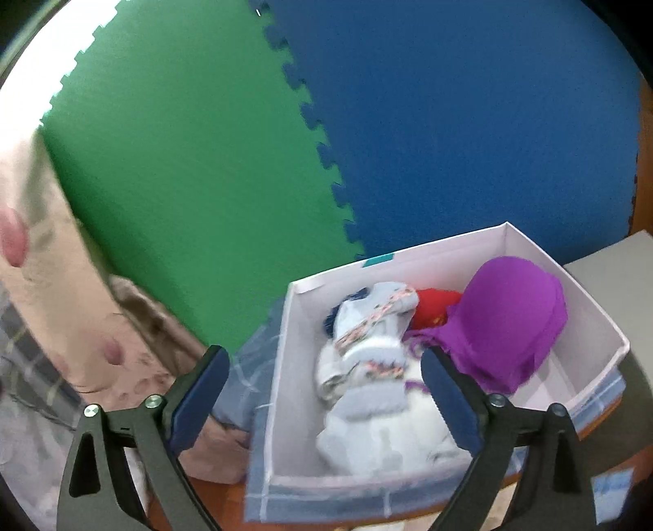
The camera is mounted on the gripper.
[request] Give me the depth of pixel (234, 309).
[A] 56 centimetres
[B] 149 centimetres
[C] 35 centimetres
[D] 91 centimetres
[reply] [A]
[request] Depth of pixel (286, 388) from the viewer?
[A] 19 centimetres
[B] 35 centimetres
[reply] [A]
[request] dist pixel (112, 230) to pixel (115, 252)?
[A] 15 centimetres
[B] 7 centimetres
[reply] [B]
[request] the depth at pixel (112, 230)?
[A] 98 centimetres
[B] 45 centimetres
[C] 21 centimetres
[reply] [B]
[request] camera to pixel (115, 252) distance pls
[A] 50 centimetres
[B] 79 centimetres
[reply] [A]
